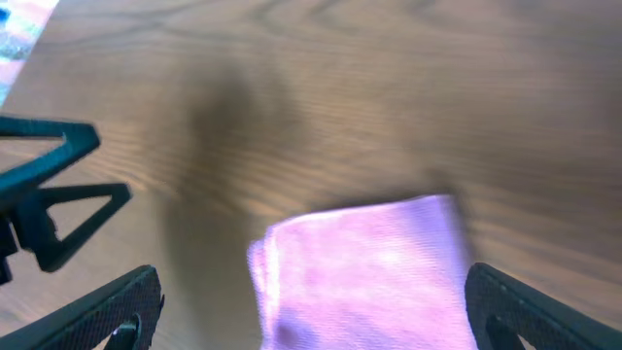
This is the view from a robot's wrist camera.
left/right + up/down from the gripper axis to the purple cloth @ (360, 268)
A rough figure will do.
right 4 cm; down 8 cm
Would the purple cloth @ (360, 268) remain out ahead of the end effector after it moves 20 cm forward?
no
